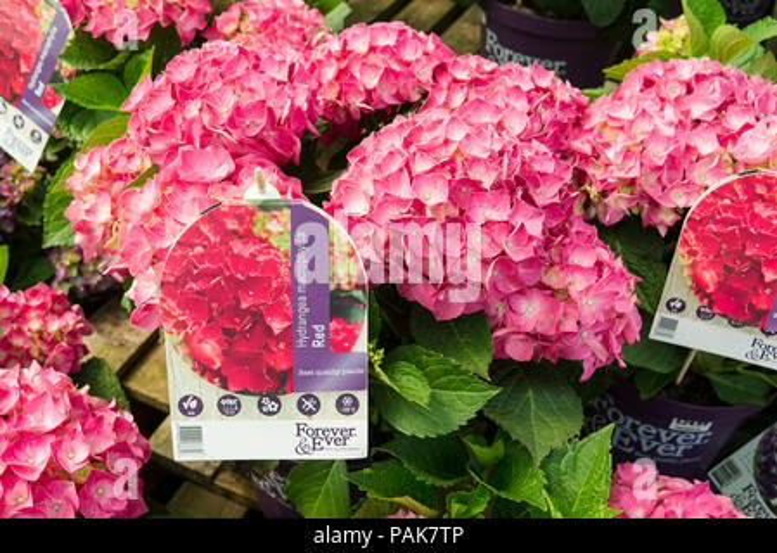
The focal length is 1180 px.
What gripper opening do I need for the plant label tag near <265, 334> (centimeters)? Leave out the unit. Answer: 9.5
